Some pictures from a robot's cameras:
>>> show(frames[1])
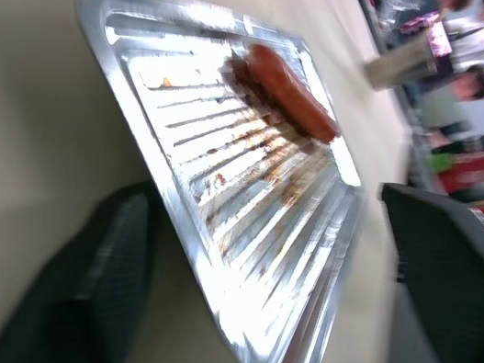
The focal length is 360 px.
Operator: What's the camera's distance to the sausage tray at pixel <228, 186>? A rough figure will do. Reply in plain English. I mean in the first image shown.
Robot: It's about 13 cm away.
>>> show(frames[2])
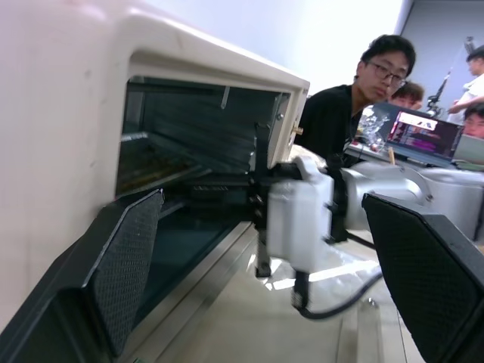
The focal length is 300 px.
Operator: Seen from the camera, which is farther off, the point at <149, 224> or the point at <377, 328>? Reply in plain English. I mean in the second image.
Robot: The point at <377, 328> is deeper.
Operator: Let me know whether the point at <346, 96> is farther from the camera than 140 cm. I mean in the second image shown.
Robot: no
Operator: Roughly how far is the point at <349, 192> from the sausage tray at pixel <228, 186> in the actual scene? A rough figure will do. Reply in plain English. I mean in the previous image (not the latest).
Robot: 12 cm or so.
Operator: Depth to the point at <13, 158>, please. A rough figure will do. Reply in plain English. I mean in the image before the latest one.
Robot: About 8 cm from the camera.
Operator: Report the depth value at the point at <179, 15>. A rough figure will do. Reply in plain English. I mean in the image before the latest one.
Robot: It's 13 cm away.
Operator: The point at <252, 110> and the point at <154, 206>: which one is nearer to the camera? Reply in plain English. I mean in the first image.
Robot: The point at <154, 206> is in front.
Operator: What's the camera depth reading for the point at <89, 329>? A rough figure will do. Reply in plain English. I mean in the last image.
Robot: Estimated at 6 cm.
